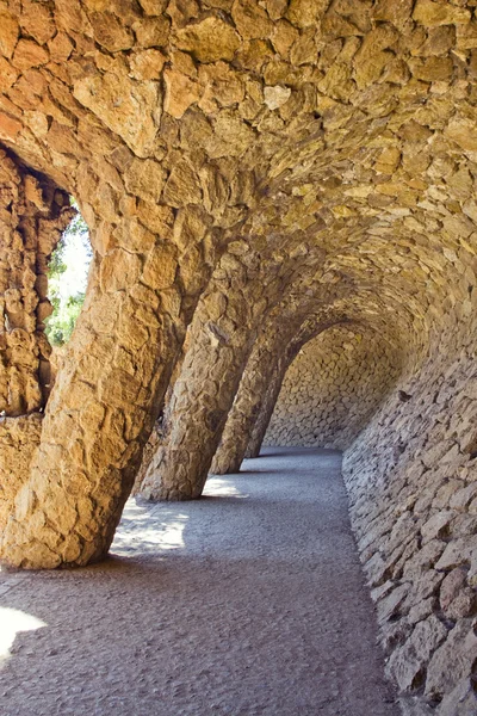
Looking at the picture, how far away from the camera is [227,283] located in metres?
6.15

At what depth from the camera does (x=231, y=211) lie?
408cm

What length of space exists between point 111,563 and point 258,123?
285 centimetres

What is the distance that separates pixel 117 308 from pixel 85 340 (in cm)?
28

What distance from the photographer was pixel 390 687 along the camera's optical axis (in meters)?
2.28

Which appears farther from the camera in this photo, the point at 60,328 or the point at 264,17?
the point at 60,328

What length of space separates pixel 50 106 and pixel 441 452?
11.1 ft

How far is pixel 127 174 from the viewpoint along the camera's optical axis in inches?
138

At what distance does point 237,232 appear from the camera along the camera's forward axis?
4418mm

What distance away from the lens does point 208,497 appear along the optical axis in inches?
271

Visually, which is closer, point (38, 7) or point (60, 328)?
point (38, 7)

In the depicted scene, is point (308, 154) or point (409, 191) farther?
point (409, 191)

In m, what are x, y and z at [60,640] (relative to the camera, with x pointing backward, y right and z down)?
(-2.63, -0.78, 1.23)

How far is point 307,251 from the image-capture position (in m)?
6.24

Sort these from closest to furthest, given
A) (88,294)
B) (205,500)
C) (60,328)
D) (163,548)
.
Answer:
(88,294)
(163,548)
(205,500)
(60,328)

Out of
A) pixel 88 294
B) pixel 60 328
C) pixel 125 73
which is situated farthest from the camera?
pixel 60 328

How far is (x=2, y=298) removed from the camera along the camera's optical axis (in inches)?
173

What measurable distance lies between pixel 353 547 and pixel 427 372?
383 centimetres

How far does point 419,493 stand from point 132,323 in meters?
2.21

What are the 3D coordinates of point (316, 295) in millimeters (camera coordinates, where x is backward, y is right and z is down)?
(-8625, 1114, -893)

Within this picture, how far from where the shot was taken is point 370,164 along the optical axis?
178 inches

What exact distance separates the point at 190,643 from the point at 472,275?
4.39 meters

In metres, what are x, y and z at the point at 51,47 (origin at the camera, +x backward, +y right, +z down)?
(-2.92, -0.90, -1.50)
